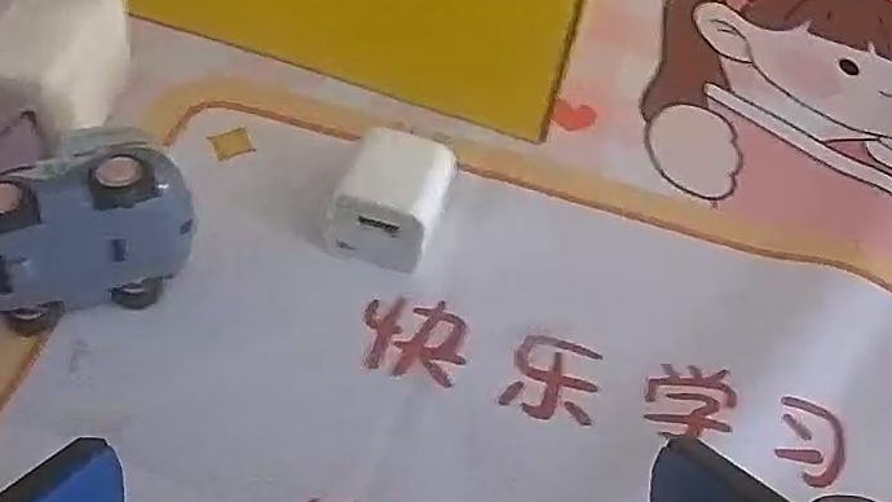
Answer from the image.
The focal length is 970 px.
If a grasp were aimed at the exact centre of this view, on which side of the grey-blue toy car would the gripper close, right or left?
right
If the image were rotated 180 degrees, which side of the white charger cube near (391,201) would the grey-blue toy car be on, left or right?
right
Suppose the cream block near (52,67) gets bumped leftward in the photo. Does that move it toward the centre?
no
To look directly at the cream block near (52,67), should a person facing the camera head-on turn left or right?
right
